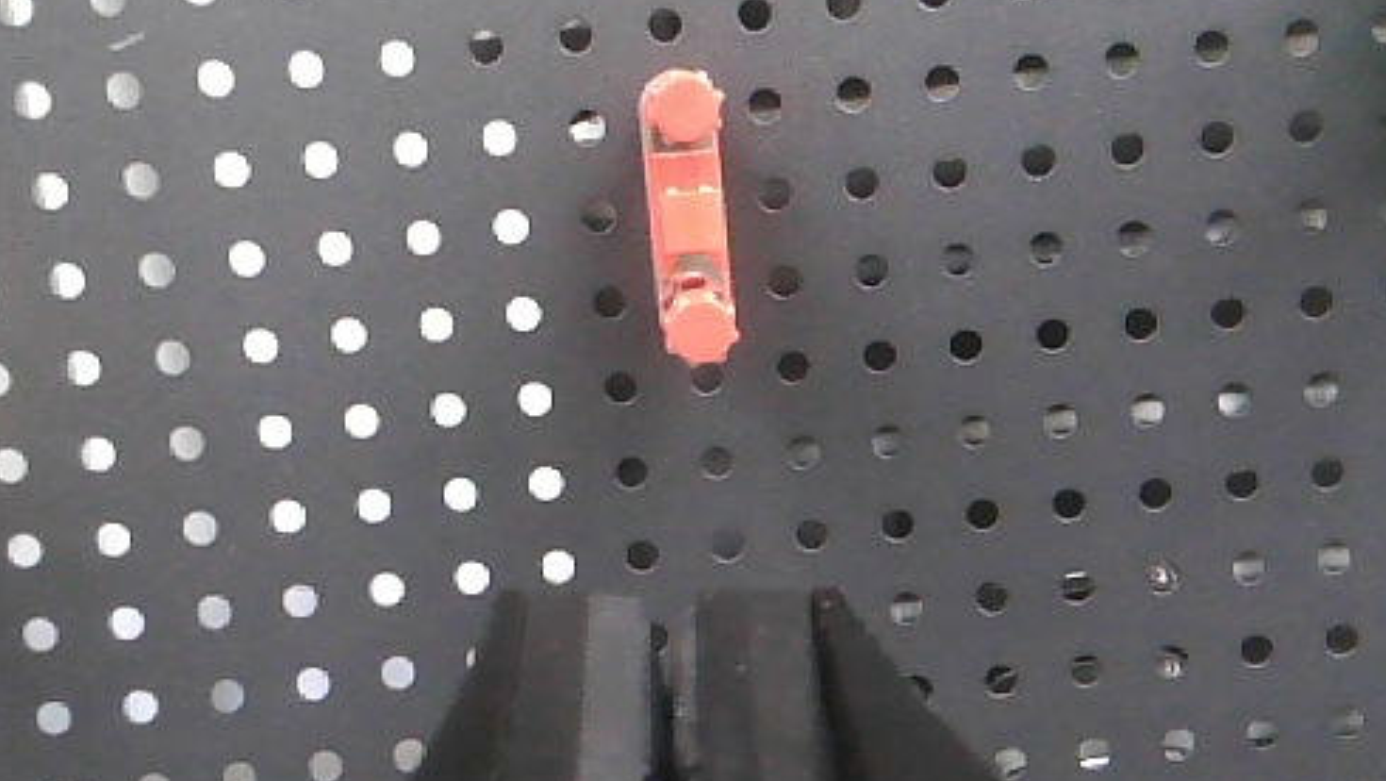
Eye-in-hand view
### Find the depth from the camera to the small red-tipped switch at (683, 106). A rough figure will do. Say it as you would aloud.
Twenty-two centimetres.

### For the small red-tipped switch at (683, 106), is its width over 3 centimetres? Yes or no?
No.

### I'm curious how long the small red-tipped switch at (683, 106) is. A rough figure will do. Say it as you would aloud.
Five centimetres.

